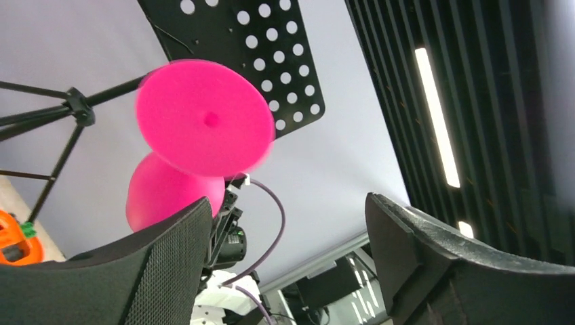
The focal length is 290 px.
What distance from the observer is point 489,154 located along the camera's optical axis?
6.913ft

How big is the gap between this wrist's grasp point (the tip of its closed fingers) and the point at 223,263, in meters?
0.345

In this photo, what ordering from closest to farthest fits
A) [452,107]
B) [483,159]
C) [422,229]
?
[422,229]
[483,159]
[452,107]

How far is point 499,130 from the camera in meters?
1.917

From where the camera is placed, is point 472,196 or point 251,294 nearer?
point 251,294

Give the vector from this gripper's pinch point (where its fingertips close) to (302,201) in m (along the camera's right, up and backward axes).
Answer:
(0.030, -0.099, -0.747)

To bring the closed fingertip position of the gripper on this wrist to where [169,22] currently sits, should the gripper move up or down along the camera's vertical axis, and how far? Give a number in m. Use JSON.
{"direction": "up", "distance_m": 0.252}

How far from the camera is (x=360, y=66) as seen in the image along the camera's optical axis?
2.826 feet

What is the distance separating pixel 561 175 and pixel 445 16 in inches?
48.41

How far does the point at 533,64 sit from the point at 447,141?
890 mm

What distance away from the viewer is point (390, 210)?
0.381ft

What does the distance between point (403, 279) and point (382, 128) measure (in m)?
0.868

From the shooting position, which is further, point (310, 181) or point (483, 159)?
point (483, 159)

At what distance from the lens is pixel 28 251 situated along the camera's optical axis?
1.882ft

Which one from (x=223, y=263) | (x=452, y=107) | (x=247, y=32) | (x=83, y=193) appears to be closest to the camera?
(x=223, y=263)

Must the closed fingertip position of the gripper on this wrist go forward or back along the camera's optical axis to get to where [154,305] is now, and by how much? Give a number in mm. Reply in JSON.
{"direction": "back", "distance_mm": 65}

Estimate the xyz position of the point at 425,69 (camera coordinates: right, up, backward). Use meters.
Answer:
(1.036, 0.726, -2.264)

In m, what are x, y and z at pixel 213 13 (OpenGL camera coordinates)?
(-0.137, 0.260, -0.506)

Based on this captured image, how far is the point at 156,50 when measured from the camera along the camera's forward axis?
74.4cm

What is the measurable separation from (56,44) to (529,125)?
225.6 centimetres

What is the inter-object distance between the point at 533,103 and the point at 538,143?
27.1cm

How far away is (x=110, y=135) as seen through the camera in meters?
0.743

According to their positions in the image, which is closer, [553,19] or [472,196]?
[553,19]

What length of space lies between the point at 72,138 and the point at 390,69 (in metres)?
2.723

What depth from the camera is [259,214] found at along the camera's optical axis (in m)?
0.875

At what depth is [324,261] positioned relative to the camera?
3.071ft

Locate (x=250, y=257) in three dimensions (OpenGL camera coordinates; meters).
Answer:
(-0.126, -0.288, -0.884)
